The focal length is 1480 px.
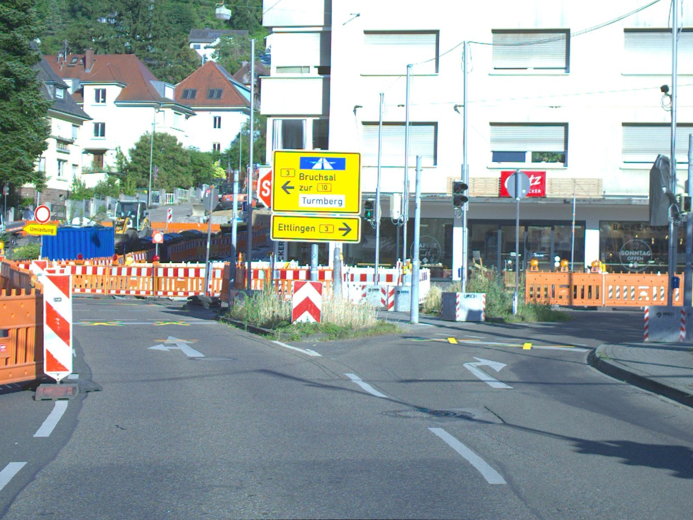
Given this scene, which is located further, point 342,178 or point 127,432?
point 342,178

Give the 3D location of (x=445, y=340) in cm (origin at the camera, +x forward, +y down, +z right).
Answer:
(2589, 140, 172)

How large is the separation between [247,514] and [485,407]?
21.6ft

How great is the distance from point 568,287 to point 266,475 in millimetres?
31957

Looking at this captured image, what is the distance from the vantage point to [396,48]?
48.9 m

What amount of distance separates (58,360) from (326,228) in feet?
42.9

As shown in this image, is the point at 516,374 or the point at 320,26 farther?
the point at 320,26

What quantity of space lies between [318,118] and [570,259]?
31.7ft

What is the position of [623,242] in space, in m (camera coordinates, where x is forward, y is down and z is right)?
(51.59, -0.62, 9.60)

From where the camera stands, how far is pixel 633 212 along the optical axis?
47.1m

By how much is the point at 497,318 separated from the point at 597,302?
9916 millimetres

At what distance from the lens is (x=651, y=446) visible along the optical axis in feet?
39.5

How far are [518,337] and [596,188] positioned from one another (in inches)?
786

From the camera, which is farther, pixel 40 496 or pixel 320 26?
pixel 320 26

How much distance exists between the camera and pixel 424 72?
1910 inches

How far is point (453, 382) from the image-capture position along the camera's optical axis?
18.0 metres

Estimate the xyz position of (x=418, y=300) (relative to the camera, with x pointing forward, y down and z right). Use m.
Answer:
(36.36, 1.00, 1.77)

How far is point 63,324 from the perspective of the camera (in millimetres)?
15557

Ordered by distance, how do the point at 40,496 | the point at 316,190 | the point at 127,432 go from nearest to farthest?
the point at 40,496
the point at 127,432
the point at 316,190

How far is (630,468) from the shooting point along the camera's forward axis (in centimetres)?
1072

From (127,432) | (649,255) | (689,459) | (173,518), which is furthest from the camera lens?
(649,255)

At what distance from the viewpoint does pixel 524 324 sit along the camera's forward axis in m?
31.3

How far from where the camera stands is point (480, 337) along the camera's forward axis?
26.8 meters
